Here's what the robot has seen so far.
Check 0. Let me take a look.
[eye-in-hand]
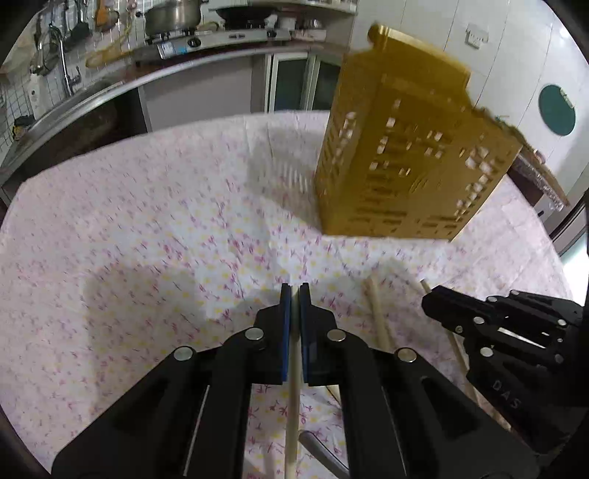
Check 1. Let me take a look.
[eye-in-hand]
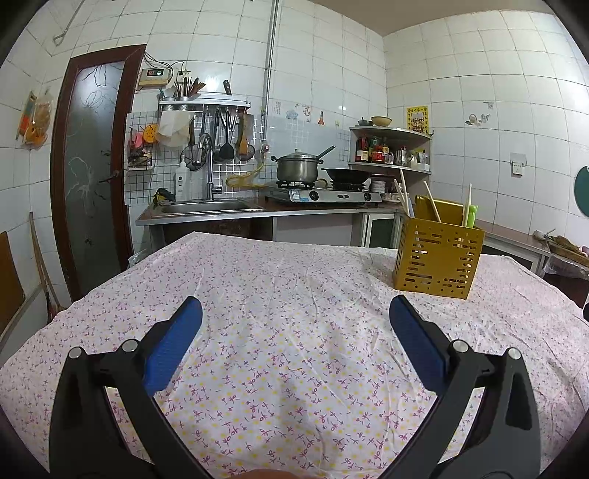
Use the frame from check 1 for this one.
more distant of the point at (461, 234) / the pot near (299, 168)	the pot near (299, 168)
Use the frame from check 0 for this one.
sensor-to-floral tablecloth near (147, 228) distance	6.3 inches
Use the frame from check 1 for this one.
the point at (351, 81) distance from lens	67.2 inches
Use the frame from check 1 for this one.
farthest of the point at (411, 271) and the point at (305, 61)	the point at (305, 61)
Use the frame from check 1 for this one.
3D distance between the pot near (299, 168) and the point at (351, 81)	48.9 inches
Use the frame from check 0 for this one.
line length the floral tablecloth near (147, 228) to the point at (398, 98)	7.8 inches
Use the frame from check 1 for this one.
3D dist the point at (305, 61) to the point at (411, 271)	72.9 inches
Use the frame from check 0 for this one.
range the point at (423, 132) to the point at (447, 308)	4.3 inches
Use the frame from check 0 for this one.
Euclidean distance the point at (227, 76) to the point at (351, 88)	37.2 inches
